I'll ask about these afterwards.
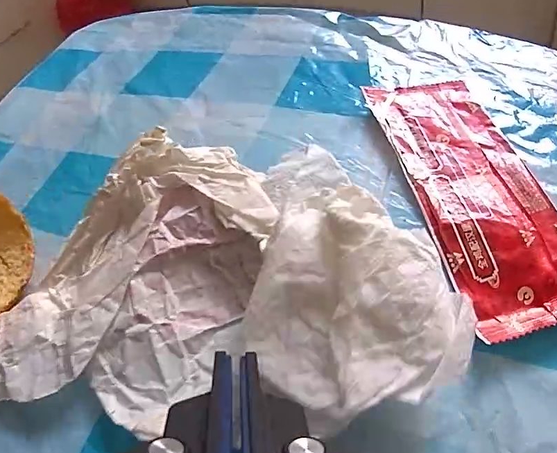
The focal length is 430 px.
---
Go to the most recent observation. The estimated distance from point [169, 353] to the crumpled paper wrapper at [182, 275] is 0.030 m.
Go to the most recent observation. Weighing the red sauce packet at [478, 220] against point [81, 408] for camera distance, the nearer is point [81, 408].
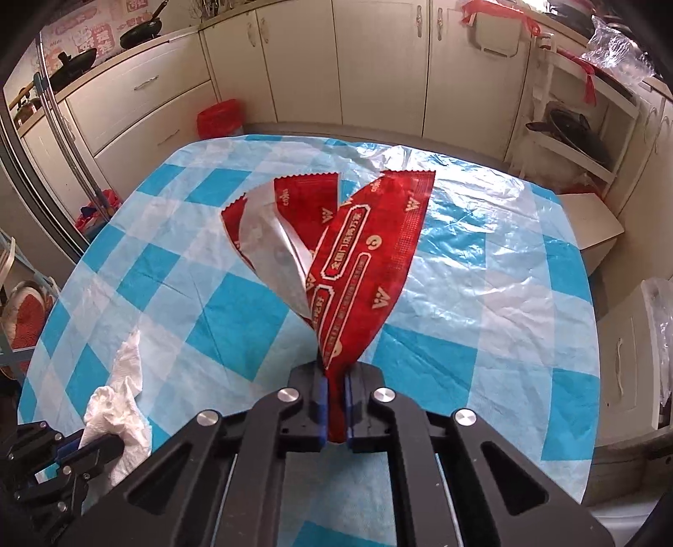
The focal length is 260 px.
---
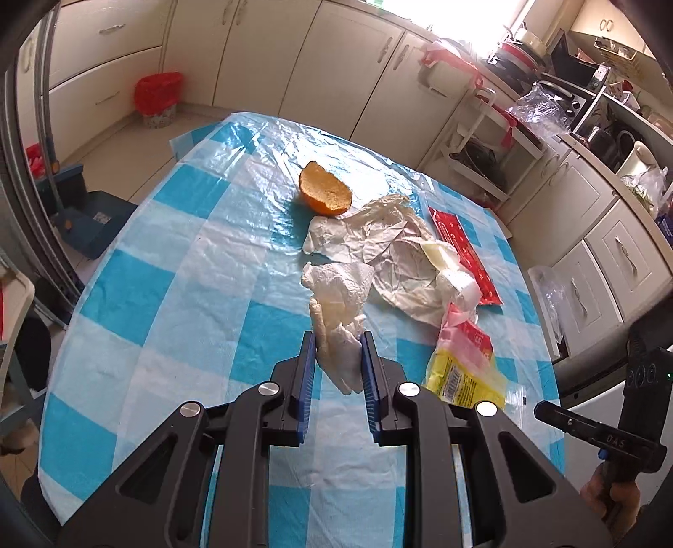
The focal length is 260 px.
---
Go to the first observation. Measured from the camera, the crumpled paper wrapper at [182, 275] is 0.155 m away.
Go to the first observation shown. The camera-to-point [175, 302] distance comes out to 0.150 m.
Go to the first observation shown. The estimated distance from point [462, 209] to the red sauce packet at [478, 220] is 0.009 m.
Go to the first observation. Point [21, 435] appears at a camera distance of 0.128 m.
